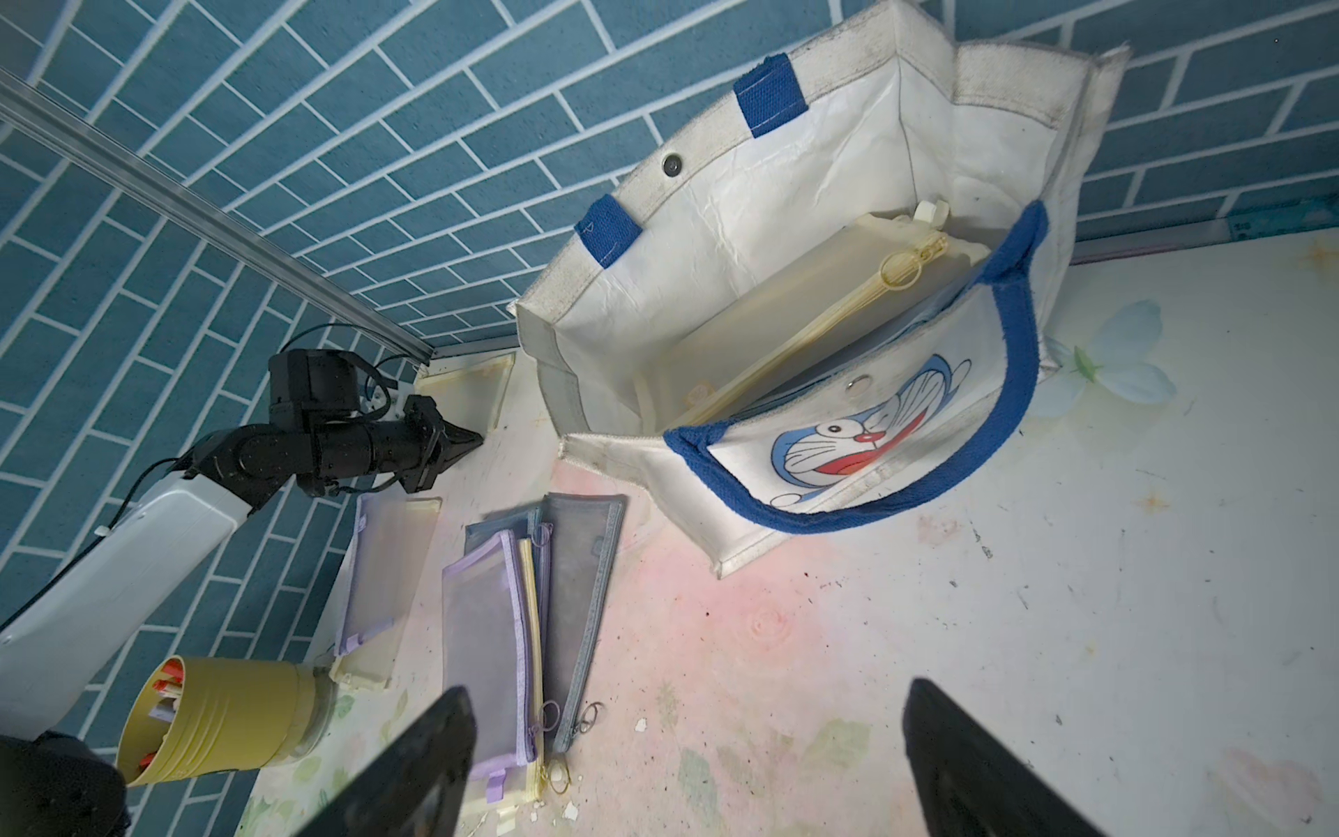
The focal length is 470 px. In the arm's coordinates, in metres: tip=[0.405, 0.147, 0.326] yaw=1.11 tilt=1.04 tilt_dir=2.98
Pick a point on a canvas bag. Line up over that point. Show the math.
Canvas bag: pixel (881, 120)
Where the gripper would land: (872, 710)
Offset right in the picture ≈ 0.088 m
Offset up in the picture ≈ 0.322 m
Picture right, in the arm's axes = (cos(yaw), sin(yaw)) = (cos(1.11), sin(1.11)) = (0.445, 0.896)
Picture up, in the arm's axes = (-sin(yaw), cos(yaw)) = (-0.896, 0.445)
Move = offset right · picture right + offset up · picture up = 0.088 · (0.445, 0.896) + 0.322 · (-0.896, 0.445) = (-0.249, 0.222) m
New position = tip + move = (0.405, 0.147) + (-0.249, 0.222) = (0.156, 0.369) m
Distance to move = √((-0.249)² + 0.222²) = 0.334 m
Lined up before the move (within 0.02 m)? 0.334 ≥ 0.02, so no
